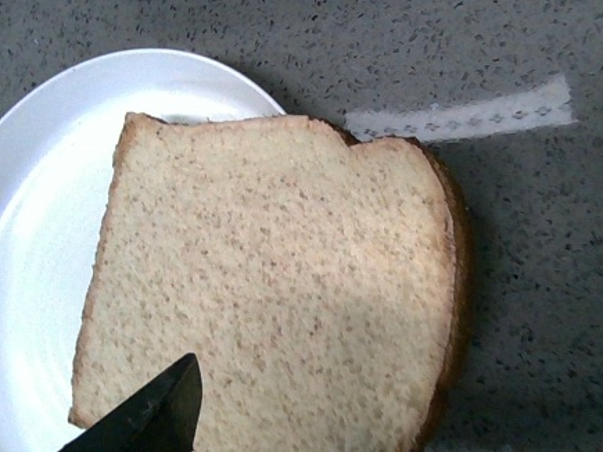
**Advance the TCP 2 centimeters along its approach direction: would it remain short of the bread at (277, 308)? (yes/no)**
yes

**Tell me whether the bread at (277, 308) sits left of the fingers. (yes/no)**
yes

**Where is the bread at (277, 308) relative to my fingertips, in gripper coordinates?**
left 3.4 centimeters, down 2.0 centimeters, forward 4.6 centimeters

